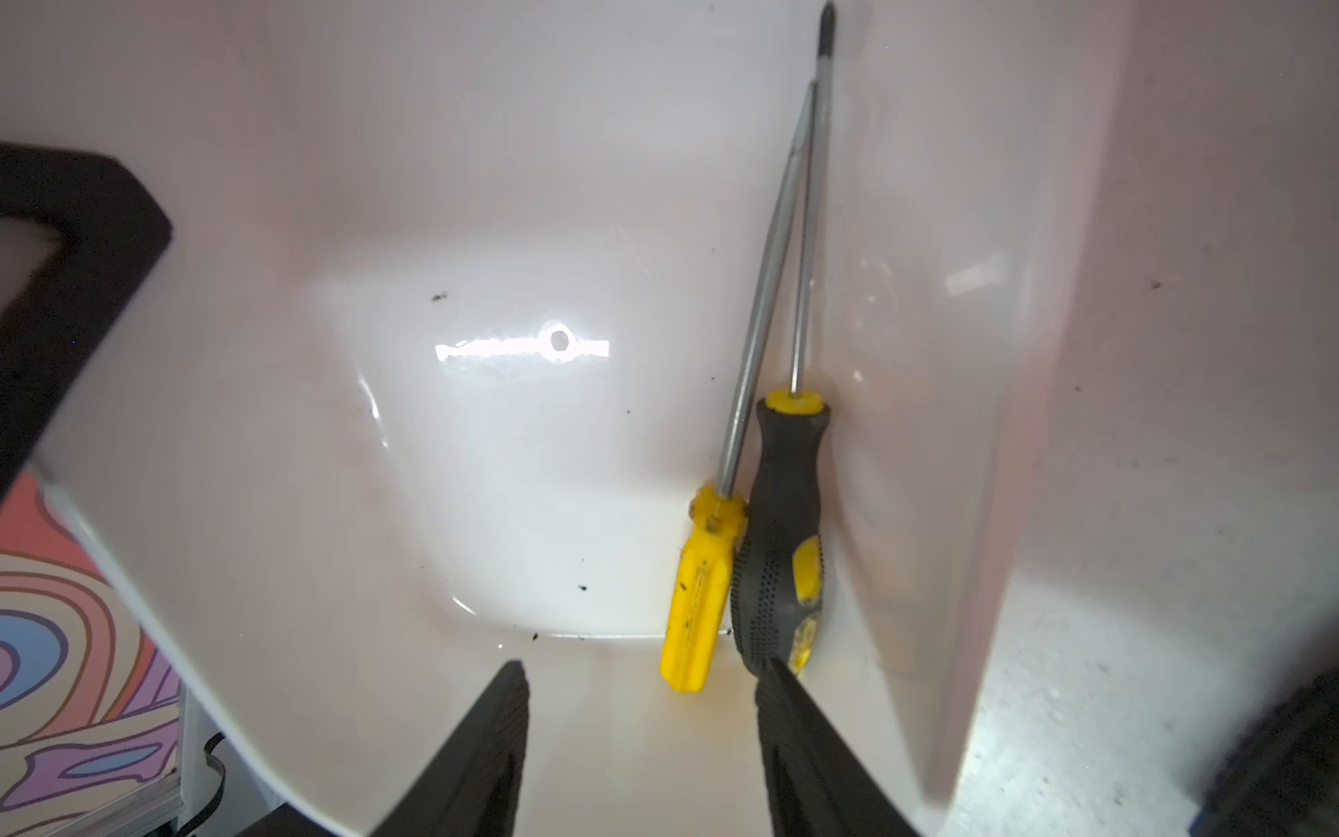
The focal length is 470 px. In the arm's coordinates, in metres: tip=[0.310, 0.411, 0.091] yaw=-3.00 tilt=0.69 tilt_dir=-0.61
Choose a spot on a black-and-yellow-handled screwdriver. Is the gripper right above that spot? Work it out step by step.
Black-and-yellow-handled screwdriver: pixel (782, 507)
Going straight down, the gripper lands at: (736, 608)
Offset right in the picture ≈ 0.012 m
Offset up in the picture ≈ 0.029 m
Picture right, in the arm's axes = (cos(yaw), sin(yaw)) = (cos(-3.00), sin(-3.00)) = (-0.990, -0.141)
Picture up, in the arm's axes = (-sin(yaw), cos(yaw)) = (0.141, -0.990)
Move = offset right × picture right + offset up × picture up = 0.012 × (-0.990, -0.141) + 0.029 × (0.141, -0.990) = (-0.008, -0.030) m
Goal = tip + move = (0.310, 0.411) + (-0.008, -0.030) = (0.302, 0.381) m
Distance to move = √((-0.008)² + (-0.030)²) = 0.031 m
Lined up (within 0.02 m)? 0.031 ≥ 0.02, so no
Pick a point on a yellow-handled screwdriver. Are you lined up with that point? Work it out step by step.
Yellow-handled screwdriver: pixel (699, 579)
Going straight down, the gripper lands at: (736, 608)
Offset right in the picture ≈ -0.010 m
Offset up in the picture ≈ 0.007 m
Picture right, in the arm's axes = (cos(yaw), sin(yaw)) = (cos(-3.00), sin(-3.00)) = (-0.990, -0.141)
Picture up, in the arm's axes = (-sin(yaw), cos(yaw)) = (0.141, -0.990)
Move = offset right × picture right + offset up × picture up = -0.010 × (-0.990, -0.141) + 0.007 × (0.141, -0.990) = (0.011, -0.006) m
Goal = tip + move = (0.310, 0.411) + (0.011, -0.006) = (0.321, 0.405) m
Distance to move = √(0.011² + (-0.006)²) = 0.013 m
Lined up (within 0.02 m)? 0.013 < 0.02, so yes
